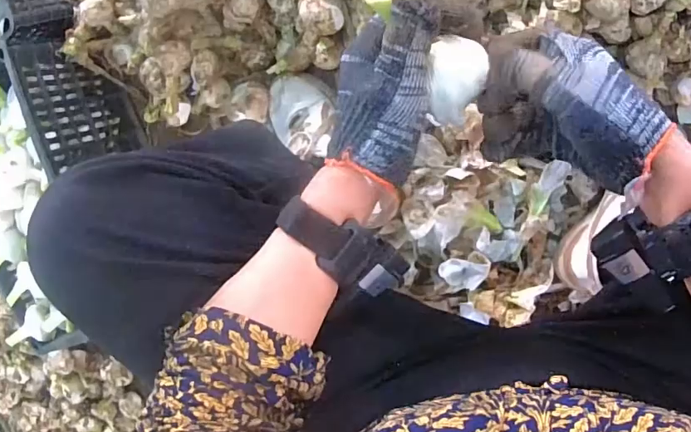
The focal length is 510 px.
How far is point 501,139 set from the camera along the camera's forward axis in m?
0.309

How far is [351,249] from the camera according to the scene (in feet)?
1.057

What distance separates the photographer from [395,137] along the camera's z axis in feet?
0.976

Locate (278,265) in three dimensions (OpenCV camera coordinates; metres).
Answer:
(-0.041, 0.030, 0.308)

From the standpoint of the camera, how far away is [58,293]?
314 mm

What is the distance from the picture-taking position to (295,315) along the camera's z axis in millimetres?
319

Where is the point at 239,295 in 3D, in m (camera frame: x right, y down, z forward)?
(-0.065, 0.049, 0.307)

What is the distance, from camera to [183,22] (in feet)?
2.110

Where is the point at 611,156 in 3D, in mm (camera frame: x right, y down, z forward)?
(149, -30, 257)

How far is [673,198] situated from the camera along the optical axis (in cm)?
24.8

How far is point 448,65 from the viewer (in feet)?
0.985

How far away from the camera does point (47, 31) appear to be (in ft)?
2.200

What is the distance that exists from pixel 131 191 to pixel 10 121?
1.607 ft
